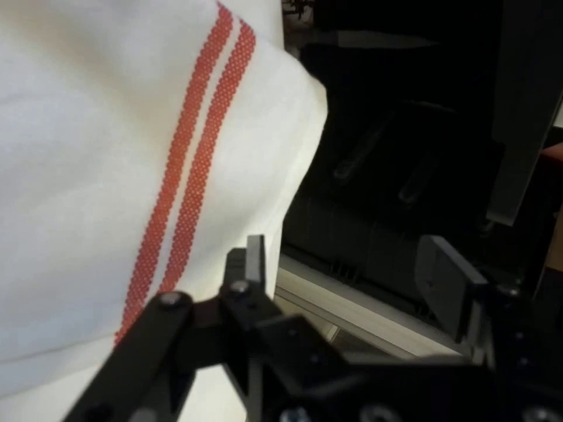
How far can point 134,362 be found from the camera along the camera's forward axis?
92mm

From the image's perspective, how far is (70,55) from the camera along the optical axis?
0.410 ft

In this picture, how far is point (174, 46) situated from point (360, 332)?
1264mm

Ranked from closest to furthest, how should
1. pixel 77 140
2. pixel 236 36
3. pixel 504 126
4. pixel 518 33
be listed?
pixel 77 140, pixel 236 36, pixel 518 33, pixel 504 126

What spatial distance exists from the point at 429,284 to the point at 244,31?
0.399ft

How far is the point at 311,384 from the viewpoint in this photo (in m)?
0.08

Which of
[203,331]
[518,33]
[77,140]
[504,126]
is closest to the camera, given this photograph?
[203,331]

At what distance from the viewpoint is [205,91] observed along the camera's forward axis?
0.563 feet

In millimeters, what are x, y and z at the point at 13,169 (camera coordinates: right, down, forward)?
(-77, -12, 120)

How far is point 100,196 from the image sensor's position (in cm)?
14.8

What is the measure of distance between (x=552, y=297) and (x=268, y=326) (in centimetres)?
108.2

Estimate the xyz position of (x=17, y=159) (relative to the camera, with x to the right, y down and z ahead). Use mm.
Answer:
(-76, -15, 120)

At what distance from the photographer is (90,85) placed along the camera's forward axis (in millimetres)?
132

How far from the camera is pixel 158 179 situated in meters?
0.17

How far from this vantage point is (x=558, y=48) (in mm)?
201

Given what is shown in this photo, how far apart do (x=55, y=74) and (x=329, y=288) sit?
4.089ft

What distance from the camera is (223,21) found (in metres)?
0.17

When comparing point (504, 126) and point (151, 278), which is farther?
point (504, 126)

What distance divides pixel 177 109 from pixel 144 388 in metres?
0.11

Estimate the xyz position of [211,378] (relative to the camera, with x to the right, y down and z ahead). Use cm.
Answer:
(-4.2, 10.0, 25.4)

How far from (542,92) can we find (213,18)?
16.1cm

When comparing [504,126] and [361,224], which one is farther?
[361,224]

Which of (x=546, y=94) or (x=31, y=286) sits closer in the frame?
(x=31, y=286)
